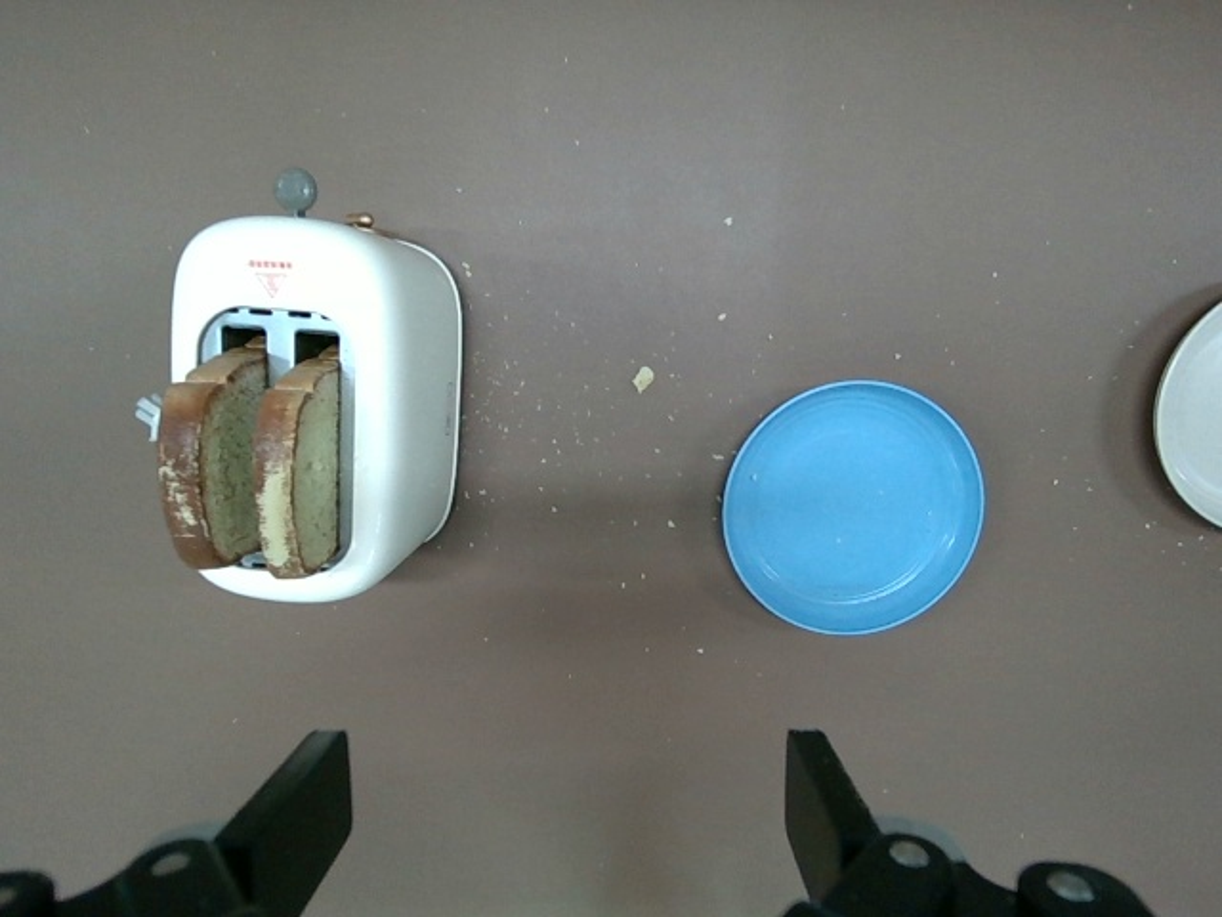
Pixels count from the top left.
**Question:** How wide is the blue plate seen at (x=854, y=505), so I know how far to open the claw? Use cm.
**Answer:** 20.0 cm

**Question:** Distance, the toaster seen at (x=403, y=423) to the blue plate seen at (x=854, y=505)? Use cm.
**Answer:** 34.6 cm

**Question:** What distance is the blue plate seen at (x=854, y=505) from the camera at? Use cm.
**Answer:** 57.6 cm

